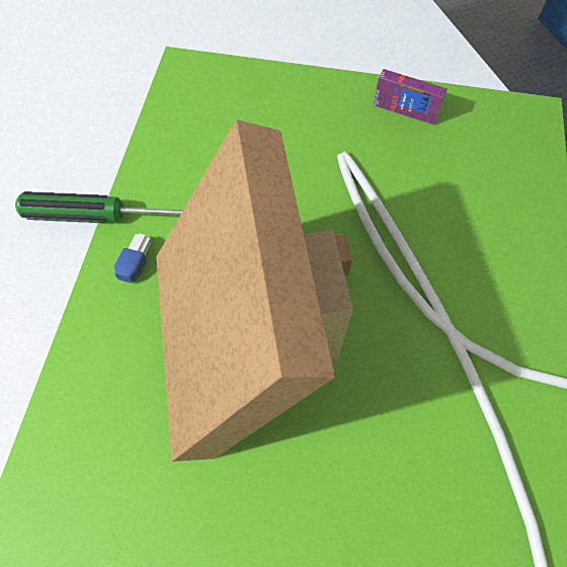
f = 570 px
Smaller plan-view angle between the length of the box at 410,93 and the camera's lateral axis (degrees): 23
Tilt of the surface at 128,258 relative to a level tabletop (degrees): 0
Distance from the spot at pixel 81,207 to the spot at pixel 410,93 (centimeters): 28.1
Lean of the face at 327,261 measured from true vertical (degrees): 90
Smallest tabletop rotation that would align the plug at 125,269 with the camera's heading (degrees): 15
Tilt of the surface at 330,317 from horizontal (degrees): 89
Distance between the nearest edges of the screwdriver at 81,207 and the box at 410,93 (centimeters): 17.4
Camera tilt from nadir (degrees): 28
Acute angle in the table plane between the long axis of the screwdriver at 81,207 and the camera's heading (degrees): 90
